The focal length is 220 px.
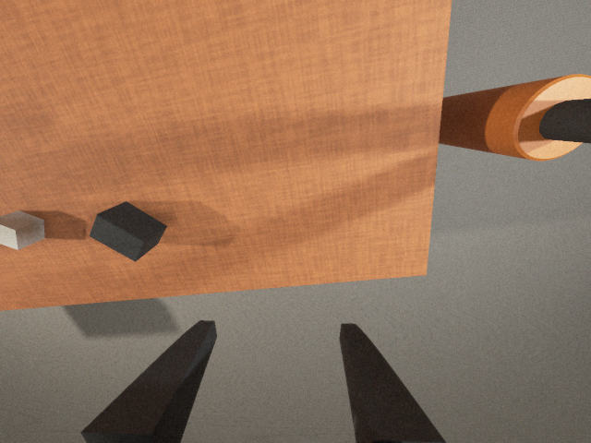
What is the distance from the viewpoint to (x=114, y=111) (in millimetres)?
296

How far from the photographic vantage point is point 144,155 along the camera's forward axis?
0.32 metres

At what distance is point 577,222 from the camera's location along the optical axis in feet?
3.99

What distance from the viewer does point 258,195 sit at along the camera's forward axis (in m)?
0.33

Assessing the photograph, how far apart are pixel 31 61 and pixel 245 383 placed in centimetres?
243.1

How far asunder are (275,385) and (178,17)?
245.7 cm

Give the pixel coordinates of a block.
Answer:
(127, 230)

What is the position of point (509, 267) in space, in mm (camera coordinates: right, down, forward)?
(1306, 279, 1357)

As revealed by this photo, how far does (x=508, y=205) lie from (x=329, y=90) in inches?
57.16

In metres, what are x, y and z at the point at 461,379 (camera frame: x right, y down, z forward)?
(1.353, 1.293, 1.813)

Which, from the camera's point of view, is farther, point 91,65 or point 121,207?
point 121,207

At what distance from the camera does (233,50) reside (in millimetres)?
260

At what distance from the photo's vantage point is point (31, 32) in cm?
26.6

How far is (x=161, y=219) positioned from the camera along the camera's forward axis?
360 mm

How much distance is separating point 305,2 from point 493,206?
1.45m

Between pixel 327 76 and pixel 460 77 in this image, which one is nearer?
pixel 327 76

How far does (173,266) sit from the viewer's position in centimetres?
39.8

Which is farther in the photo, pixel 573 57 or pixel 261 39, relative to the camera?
pixel 573 57
